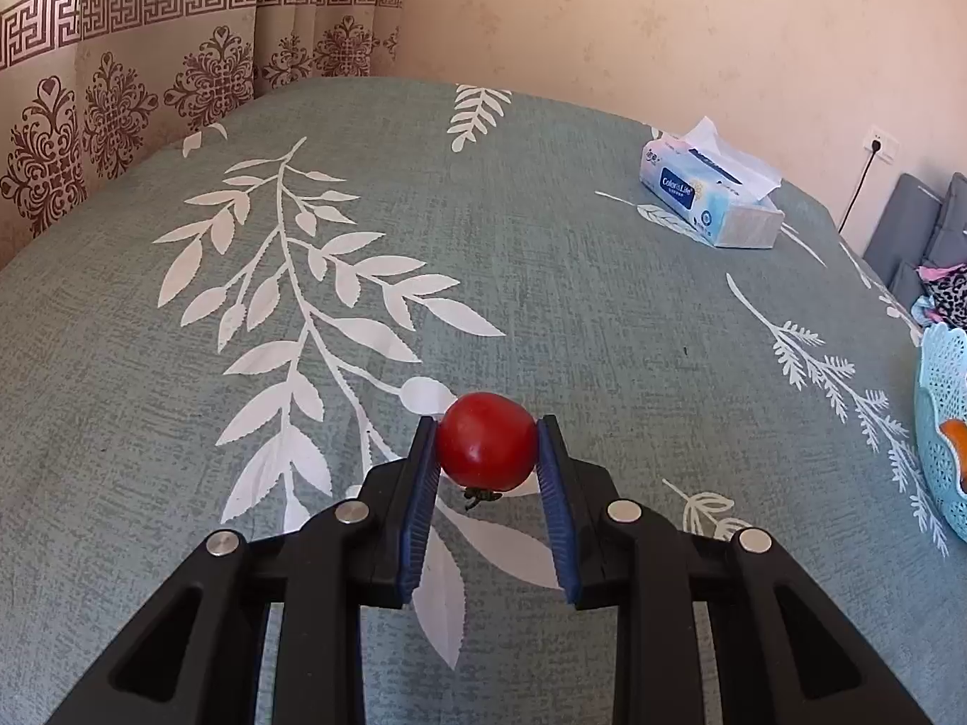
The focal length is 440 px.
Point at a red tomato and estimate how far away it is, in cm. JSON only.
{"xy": [485, 436], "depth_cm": 10.6}
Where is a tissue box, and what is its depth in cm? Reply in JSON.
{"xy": [678, 174], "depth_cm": 34.3}
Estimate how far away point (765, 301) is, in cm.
27.6
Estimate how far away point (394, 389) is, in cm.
17.3
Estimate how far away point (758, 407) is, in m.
0.199
